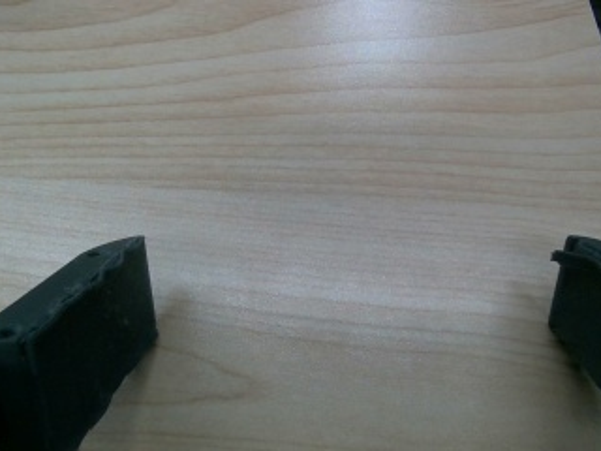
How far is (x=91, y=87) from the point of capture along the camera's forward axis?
0.433 feet

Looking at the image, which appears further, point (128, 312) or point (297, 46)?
point (297, 46)

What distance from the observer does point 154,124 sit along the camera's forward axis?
124mm

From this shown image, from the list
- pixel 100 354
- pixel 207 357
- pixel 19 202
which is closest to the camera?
pixel 100 354

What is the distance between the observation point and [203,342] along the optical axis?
0.095 meters

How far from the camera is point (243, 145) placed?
0.119m

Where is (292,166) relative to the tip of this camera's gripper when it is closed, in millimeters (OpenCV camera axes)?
(-16, -23, 4)

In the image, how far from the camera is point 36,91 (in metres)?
0.132

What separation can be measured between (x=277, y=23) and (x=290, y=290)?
9.7 cm

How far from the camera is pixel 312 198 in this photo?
11.1 cm

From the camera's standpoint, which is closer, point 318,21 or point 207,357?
point 207,357

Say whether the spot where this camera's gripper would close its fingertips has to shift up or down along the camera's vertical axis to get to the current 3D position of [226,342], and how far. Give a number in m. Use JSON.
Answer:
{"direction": "down", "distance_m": 0.021}

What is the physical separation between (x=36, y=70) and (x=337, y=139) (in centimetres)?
10.2

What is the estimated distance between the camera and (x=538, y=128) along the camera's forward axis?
0.118 metres

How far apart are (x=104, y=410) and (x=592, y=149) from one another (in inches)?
5.39

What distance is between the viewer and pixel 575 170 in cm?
11.1

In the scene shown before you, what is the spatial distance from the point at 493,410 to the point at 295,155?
80 mm

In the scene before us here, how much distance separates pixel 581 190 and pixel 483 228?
0.031 m

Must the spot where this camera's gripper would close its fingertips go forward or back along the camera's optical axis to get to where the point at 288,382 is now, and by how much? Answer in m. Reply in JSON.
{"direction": "back", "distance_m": 0.022}

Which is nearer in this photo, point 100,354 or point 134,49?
point 100,354

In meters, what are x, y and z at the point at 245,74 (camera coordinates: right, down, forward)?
(-0.018, -0.049, 0.132)

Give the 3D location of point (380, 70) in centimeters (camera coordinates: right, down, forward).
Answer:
(2.6, -5.0, 13.1)

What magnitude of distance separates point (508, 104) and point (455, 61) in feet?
0.076

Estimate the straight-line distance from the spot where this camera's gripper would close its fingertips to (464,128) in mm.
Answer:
51

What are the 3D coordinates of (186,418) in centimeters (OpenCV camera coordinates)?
(-2.4, 4.1, 8.8)

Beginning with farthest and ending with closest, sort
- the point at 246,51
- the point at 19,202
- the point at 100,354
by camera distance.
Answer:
the point at 246,51, the point at 19,202, the point at 100,354

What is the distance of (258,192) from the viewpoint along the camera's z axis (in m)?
0.112
